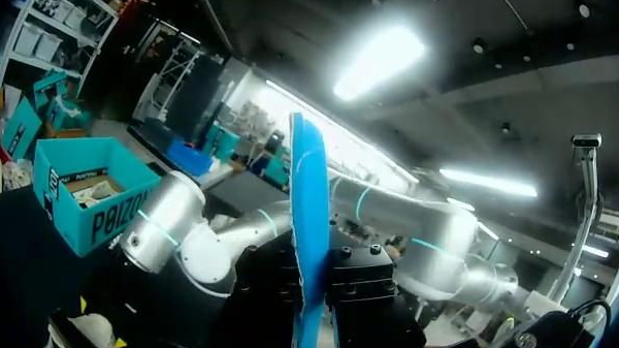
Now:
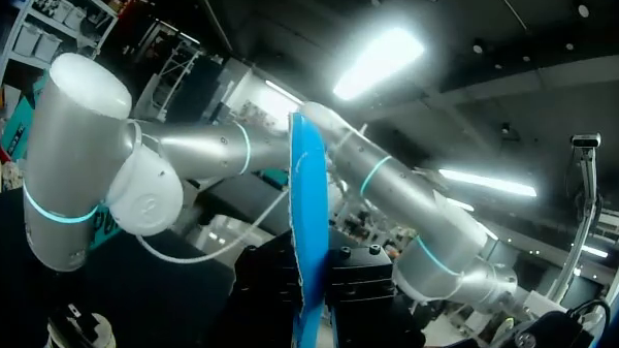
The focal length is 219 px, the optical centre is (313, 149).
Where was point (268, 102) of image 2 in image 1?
[269, 102]
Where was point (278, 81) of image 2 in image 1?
[278, 80]
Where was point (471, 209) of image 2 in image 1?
[472, 208]
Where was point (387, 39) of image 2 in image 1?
[387, 39]
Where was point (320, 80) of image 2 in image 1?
[320, 80]
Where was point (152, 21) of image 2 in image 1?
[152, 20]
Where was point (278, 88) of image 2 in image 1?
[278, 88]
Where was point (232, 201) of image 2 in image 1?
[232, 202]
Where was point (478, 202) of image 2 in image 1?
[478, 202]
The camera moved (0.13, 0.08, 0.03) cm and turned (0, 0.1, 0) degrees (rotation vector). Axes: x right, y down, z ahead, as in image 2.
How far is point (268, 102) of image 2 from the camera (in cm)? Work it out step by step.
Same point in image 1: (269, 102)
Lens distortion: small
Corrected for the turn = (269, 102) rotated by (0, -0.1, 0) degrees = (269, 102)
Disparity in x = 269 - 268 = 1 px, too small to triangulate
Depth by eye ~ 602.0 cm
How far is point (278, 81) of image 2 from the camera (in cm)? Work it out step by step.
Same point in image 1: (278, 80)
Lens distortion: small
Corrected for the turn = (278, 80) rotated by (0, -0.1, 0) degrees = (278, 80)
Disparity in y = 80 - 81 = -1 px, too small to triangulate
Depth by eye ~ 590.3 cm
